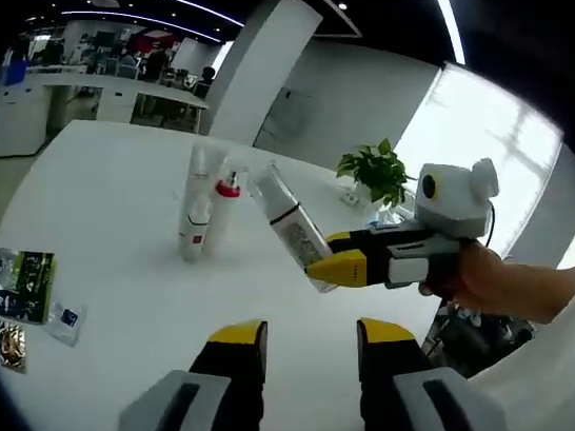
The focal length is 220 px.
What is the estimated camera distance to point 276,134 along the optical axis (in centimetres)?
348.9

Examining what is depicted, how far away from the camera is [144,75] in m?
2.828

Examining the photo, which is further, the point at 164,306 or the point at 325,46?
the point at 325,46

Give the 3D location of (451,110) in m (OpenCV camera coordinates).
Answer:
(1.777, -1.199, 1.765)

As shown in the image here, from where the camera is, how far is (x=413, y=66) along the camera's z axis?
78.35 inches

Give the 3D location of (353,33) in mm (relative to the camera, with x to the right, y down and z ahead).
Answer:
(873, -2683, 2334)

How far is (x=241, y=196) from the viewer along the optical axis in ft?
2.093

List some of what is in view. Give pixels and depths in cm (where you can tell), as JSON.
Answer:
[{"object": "red label", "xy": [197, 238], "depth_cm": 32.8}, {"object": "potted green plant", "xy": [374, 171], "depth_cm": 98.5}, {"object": "clear-capped bottle", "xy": [199, 207]}, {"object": "red-collared pump bottle", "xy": [225, 203], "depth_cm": 35.2}, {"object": "white table", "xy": [108, 217]}]

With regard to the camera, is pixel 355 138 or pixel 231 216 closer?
pixel 231 216

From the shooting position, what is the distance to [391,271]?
15.5 cm

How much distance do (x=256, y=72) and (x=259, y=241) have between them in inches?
100.47

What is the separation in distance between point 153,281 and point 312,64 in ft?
12.634

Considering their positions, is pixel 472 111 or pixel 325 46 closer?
pixel 472 111

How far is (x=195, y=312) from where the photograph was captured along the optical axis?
271mm

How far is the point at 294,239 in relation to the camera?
0.585 feet

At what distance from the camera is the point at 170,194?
1.573 feet

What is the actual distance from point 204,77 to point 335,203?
3.747m

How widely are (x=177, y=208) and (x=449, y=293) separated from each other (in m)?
0.504
